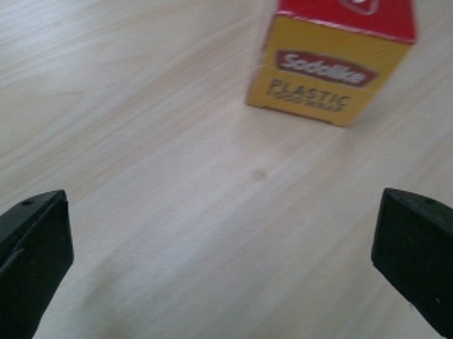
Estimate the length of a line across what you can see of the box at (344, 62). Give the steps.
Physical size ~ 5.1 cm
Edge pixels: (261, 62), (397, 62)
Apparent size = 397 - 261 = 136 px
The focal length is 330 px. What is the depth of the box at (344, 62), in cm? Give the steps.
Depth = focal length * physical size / apparent size = 330 * 5.1 / 136 = 12.4 cm
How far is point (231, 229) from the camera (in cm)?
13.4
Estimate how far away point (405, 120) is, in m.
0.169
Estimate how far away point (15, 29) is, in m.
0.176
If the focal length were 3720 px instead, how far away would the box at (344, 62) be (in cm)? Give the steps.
Depth = focal length * physical size / apparent size = 3720 * 5.1 / 136 = 139.5 cm
